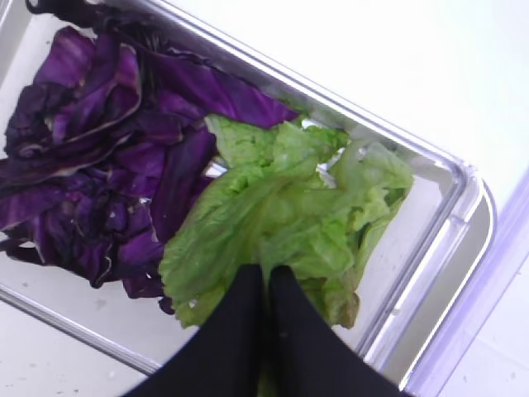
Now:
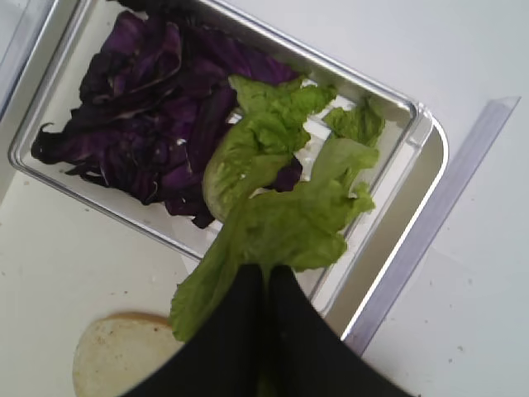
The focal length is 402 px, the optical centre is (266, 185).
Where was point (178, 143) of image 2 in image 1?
[140, 202]
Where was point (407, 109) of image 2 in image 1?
[449, 170]
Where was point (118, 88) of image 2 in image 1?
[59, 132]
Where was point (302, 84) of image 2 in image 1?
[302, 126]
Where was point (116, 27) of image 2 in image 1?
[54, 50]
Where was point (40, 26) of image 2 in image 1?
out of view
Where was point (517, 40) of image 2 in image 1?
out of view
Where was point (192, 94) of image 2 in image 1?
[156, 140]
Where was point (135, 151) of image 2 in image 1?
[81, 217]
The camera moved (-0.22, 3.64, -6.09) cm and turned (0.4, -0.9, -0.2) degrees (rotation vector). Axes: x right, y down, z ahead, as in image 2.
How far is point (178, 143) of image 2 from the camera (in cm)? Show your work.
Same point in image 1: (140, 202)
Lens distortion: small
With the camera's turn undone = (140, 202) rotated by (-0.4, 0.9, 0.2) degrees = (147, 204)
Shift in y = 204 − 143 = 61 px
Pixels from centre = 204 − 185 = 19 px
Depth = (focal length × move down − pixels from centre × move ahead) / shift = (402 × 3.64 − 19 × (-6.09)) / 61 = (1463.28 − (-115.71)) / 61 = 1578.99 / 61 = 25.9 cm
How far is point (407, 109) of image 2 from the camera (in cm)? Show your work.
Same point in image 1: (449, 170)
Lens distortion: small
With the camera's turn undone = (449, 170) rotated by (-0.4, 0.9, 0.2) degrees = (457, 173)
Shift in y = 173 − 109 = 64 px
Pixels from centre = 173 − 185 = -12 px
Depth = (focal length × move down − pixels from centre × move ahead) / shift = (402 × 3.64 − (-12) × (-6.09)) / 64 = (1463.28 − 73.08) / 64 = 1390.2 / 64 = 21.7 cm
